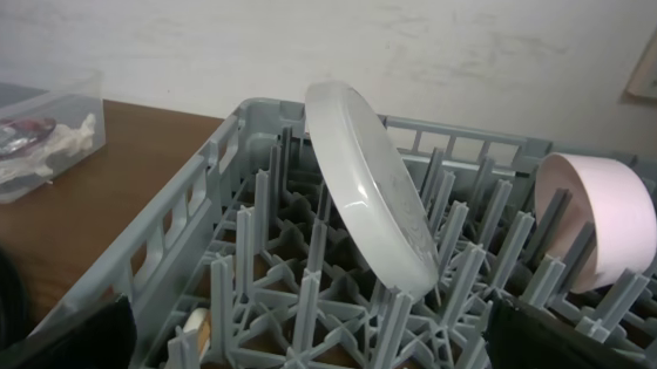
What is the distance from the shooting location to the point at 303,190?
0.450 metres

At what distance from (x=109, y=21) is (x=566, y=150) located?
2.244ft

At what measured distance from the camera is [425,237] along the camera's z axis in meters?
0.312

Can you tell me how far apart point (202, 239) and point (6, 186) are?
23.1cm

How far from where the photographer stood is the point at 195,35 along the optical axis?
58.8 centimetres

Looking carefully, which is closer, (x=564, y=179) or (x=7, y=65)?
(x=564, y=179)

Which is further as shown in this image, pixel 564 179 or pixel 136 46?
pixel 136 46

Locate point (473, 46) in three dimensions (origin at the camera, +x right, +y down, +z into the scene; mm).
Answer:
(210, -201, 554)

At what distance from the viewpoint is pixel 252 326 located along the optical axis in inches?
10.82

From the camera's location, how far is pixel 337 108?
242mm

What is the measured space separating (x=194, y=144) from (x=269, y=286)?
30.5 centimetres

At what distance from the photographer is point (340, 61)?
58.4 cm

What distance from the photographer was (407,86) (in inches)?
23.33

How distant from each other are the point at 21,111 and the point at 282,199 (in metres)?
0.275

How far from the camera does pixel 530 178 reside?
443 mm

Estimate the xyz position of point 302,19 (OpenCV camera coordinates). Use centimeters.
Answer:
(-3.9, -24.6, 55.8)

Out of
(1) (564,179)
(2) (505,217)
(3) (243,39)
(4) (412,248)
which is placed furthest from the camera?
(3) (243,39)

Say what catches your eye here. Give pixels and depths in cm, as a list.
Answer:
- pink bowl [603, 217]: 28.6 cm
- white round plate [370, 188]: 22.6 cm
